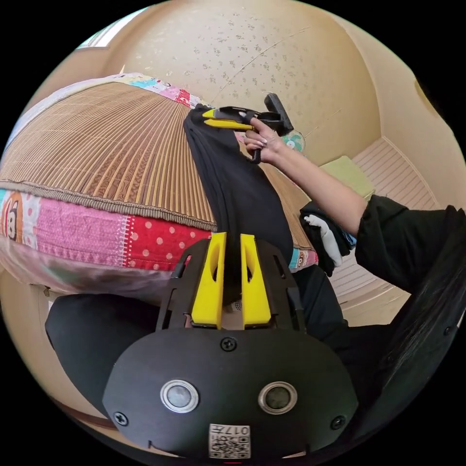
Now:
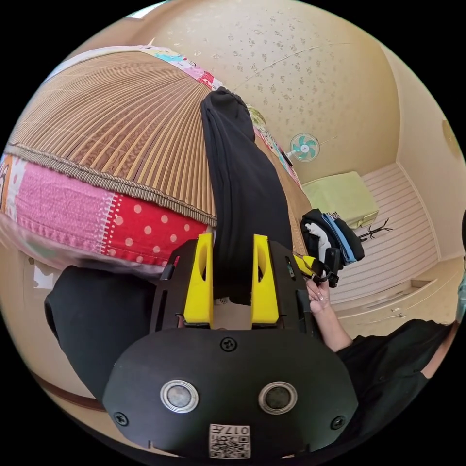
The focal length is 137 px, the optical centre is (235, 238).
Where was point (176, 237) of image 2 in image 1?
[184, 243]
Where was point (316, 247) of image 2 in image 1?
[319, 237]
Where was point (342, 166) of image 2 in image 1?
[331, 154]
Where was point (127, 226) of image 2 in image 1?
[142, 240]
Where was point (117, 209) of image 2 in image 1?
[132, 227]
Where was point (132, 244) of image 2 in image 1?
[148, 255]
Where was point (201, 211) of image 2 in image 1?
[201, 220]
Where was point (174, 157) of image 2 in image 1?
[170, 179]
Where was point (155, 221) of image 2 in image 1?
[164, 233]
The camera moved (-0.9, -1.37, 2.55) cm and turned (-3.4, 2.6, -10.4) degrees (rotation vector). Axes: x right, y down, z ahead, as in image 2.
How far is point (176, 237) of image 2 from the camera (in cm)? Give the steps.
Match in image 1: (184, 243)
Lens distortion: small
Without the rotation = (184, 243) rotated by (3.4, -2.6, 10.4) degrees = (177, 225)
Parallax in y = 225 - 237 = -12 px
Pixels from centre = 225 - 238 = -13 px
Depth = (focal length · move down - pixels from centre · move ahead) / parallax = (137 · (-1.37) - (-13) · 2.55) / (-12) = (-187.69 - (-33.15)) / (-12) = -154.54 / (-12) = 12.9 cm
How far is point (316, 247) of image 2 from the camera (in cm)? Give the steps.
Match in image 1: (319, 237)
Lens distortion: too large to triangulate
Estimated depth ≈ 60.2 cm
